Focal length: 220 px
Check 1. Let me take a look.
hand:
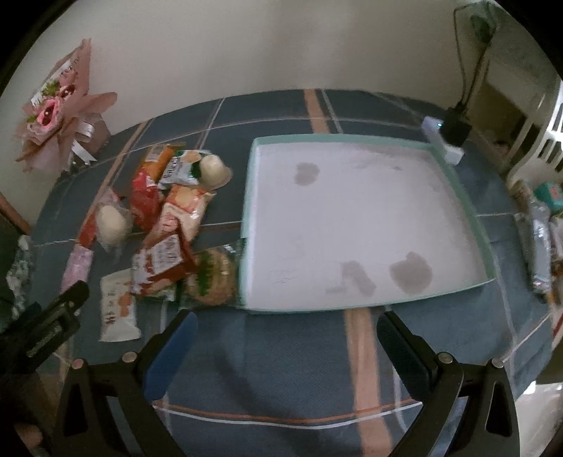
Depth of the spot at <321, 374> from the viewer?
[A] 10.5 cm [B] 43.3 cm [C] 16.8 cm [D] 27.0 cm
C
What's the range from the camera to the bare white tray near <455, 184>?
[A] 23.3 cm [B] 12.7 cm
A
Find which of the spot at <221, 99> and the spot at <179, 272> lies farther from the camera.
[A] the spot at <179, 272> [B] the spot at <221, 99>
B
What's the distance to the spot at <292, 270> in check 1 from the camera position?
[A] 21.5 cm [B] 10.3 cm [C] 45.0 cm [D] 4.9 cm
A
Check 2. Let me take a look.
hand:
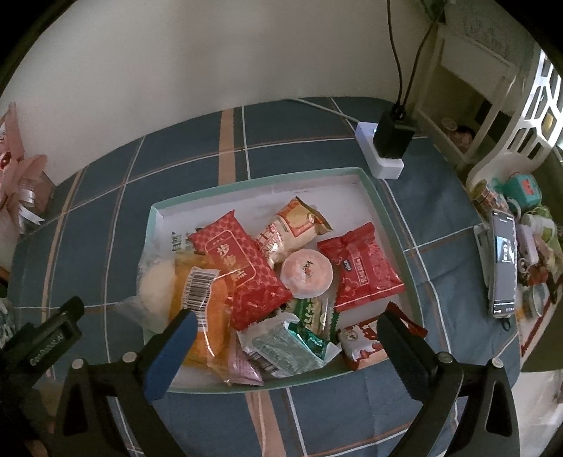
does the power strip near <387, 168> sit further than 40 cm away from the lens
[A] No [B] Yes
A
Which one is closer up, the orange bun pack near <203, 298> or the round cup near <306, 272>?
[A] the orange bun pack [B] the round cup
A
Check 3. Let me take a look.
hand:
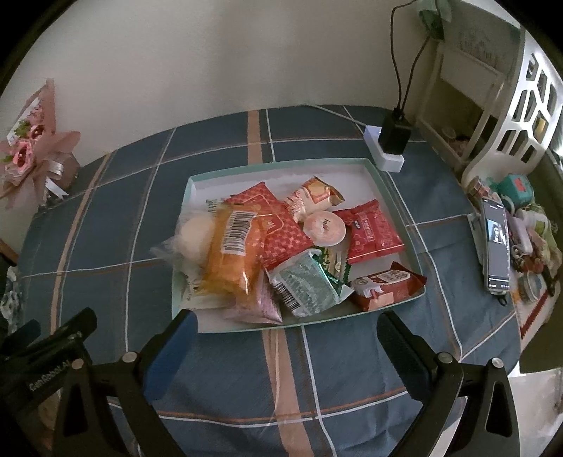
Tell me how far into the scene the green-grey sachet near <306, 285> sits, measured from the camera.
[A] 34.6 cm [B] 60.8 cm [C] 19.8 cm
C
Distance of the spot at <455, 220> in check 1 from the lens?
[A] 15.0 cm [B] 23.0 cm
B
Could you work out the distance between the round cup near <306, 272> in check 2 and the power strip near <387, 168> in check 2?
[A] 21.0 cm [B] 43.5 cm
A
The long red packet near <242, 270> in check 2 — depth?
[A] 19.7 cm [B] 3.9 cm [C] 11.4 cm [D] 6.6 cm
A
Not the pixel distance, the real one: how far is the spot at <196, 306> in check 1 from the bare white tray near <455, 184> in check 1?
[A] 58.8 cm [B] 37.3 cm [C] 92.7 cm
B
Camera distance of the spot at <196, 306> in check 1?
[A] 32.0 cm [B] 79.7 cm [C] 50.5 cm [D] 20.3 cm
D
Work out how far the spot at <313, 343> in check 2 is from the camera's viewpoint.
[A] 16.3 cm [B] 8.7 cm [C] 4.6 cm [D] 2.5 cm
A
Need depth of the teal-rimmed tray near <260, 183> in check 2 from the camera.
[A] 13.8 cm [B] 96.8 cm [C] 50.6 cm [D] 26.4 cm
D
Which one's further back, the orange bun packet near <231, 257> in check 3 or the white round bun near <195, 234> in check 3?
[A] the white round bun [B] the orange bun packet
A
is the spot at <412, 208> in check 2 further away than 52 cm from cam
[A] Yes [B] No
B
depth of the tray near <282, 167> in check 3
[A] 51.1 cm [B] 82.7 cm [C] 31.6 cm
C
